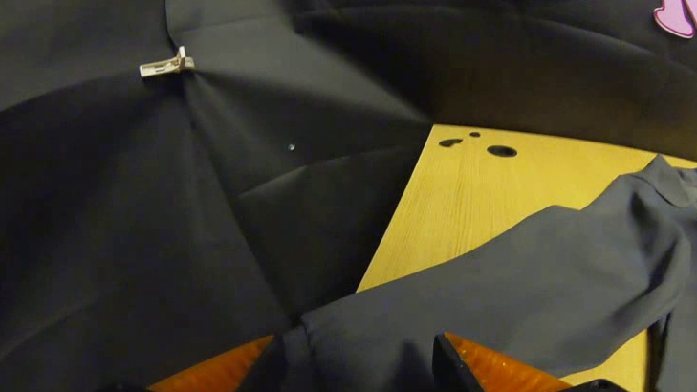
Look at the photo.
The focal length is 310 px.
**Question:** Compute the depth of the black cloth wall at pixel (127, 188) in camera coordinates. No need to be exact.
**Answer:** 15 in

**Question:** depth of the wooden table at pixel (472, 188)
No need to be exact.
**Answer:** 16 in

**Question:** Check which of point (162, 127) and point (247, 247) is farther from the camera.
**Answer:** point (247, 247)

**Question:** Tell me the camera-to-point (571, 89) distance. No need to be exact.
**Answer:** 17 in

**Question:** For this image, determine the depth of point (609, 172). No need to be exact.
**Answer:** 16 in

